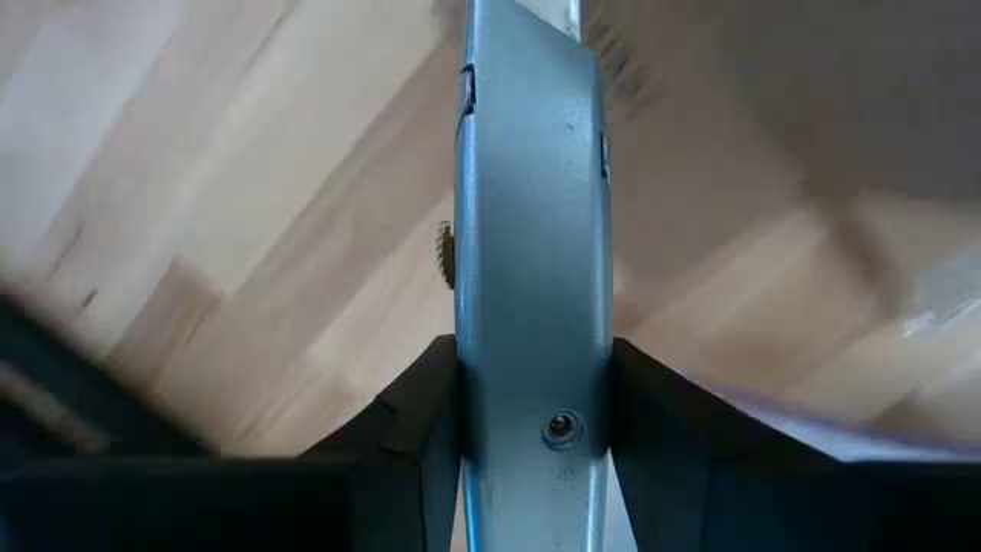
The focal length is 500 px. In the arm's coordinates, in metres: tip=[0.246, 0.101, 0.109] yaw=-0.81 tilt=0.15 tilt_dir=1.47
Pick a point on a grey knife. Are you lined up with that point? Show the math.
Grey knife: at (528, 262)
Going straight down, the gripper lands at: (536, 361)
Error right in the picture ≈ -0.001 m
Error up in the picture ≈ 0.025 m
Picture right, in the arm's axes = (cos(yaw), sin(yaw)) = (cos(-0.81), sin(-0.81)) = (0.689, -0.724)
Picture up, in the arm's axes = (-sin(yaw), cos(yaw)) = (0.724, 0.689)
Move = error right × picture right + error up × picture up = -0.001 × (0.689, -0.724) + 0.025 × (0.724, 0.689) = (0.017, 0.018) m
Goal = tip + move = (0.246, 0.101) + (0.017, 0.018) = (0.263, 0.119) m
Length of the move = √(0.017² + 0.018²) = 0.025 m
Lined up (within 0.02 m)? 0.025 ≥ 0.02, so no
